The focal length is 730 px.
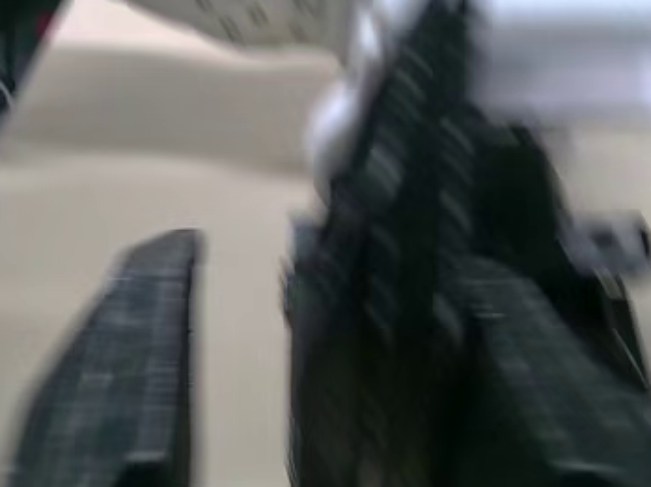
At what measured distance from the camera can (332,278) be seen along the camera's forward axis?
3.04 inches

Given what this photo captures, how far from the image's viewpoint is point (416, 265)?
0.242 ft

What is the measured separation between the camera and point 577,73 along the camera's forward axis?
0.384ft

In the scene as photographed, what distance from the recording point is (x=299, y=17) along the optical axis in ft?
0.68

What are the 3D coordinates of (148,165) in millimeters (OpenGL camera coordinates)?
(-62, 27, -252)

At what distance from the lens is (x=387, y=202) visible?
75 mm

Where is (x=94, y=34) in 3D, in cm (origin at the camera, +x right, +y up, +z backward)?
(-10.3, 9.3, -31.1)

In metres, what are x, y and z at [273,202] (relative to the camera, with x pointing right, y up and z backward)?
(-0.017, 0.013, -0.239)

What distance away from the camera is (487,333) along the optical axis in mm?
74

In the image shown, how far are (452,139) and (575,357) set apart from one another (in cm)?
2.4

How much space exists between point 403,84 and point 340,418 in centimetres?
3.7

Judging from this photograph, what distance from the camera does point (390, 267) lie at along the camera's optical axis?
7.4 centimetres

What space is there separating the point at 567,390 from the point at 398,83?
1.41 inches

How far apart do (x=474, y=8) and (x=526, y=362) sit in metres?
0.05

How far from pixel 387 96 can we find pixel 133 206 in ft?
0.56

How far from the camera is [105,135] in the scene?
26.3 cm

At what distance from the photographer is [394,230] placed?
74 mm
